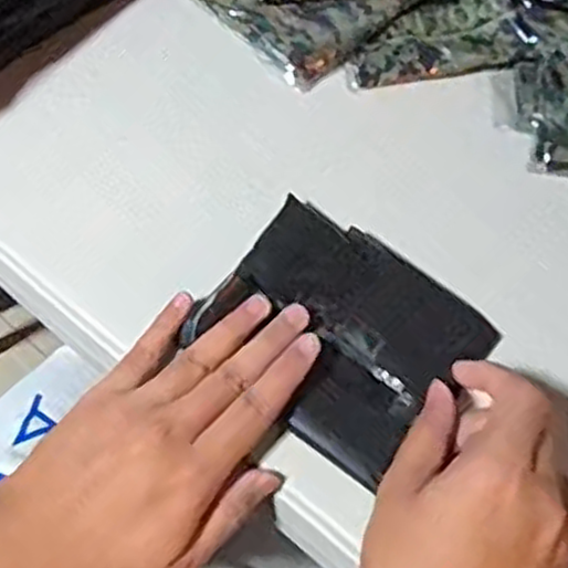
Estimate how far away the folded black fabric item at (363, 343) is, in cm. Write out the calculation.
Opposite edges: (288, 196), (489, 358)
True span ≈ 14.1 cm
Span in pixels = √((489 − 288)² + (358 − 196)²) = 258 px
Focal length ≈ 790 px
Depth = focal length × true span ÷ span in pixels = 790 × 14.1 ÷ 258 = 43.2 cm
